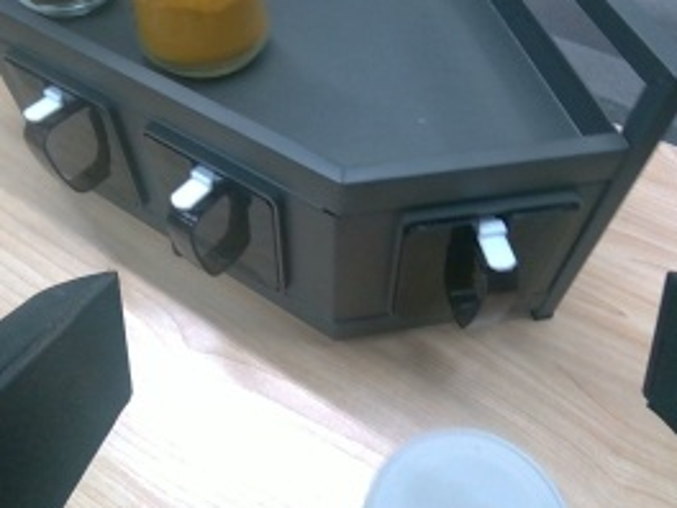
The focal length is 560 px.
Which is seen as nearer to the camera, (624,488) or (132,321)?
(624,488)

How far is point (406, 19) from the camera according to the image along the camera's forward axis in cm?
30.6

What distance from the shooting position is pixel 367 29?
0.299 meters

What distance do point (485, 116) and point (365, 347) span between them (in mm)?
139

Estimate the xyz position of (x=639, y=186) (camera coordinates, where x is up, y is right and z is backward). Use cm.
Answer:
(4.9, 21.6, -39.8)

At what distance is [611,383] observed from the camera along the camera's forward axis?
305 millimetres

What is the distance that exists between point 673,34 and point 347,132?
175.1 cm

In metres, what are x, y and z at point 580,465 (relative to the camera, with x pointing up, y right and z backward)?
(-0.106, 0.122, -0.278)

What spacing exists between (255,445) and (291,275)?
8.7 cm

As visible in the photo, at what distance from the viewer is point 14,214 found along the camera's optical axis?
0.365m

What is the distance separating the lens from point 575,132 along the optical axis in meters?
0.252

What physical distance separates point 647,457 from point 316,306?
0.185m

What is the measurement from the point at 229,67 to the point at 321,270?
0.344ft

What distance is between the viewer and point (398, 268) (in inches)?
9.88

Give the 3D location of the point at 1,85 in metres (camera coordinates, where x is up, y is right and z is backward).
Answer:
(0.136, -0.272, -0.446)

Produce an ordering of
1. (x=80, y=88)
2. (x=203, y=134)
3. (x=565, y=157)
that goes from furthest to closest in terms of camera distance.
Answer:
(x=80, y=88) > (x=203, y=134) > (x=565, y=157)

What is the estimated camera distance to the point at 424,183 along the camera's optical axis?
0.213 metres

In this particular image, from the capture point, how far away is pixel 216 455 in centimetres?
27.6

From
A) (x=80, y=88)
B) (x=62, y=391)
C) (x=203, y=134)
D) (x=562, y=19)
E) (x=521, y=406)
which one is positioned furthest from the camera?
(x=562, y=19)

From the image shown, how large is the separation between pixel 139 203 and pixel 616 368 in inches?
11.32

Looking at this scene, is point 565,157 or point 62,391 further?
point 565,157

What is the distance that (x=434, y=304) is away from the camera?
11.43 inches

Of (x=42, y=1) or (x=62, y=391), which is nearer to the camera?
(x=62, y=391)
